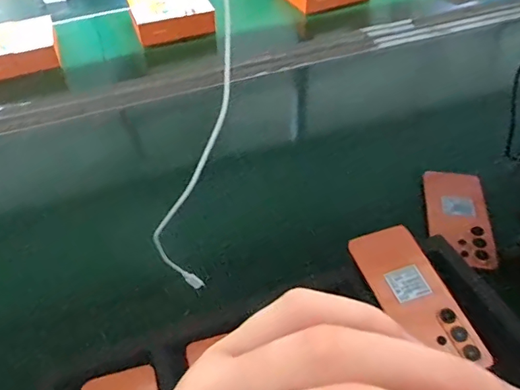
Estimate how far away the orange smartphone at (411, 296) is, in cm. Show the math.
Edge pixels: (392, 226), (485, 367)
Real size parallel to the image plane ≈ 18.3 cm
Apparent size = √((485 - 392)² + (367 - 226)²) = 169 px
Focal length ≈ 460 px
Distance from the camera = focal length × real size / apparent size = 460 × 18.3 / 169 = 49.8 cm
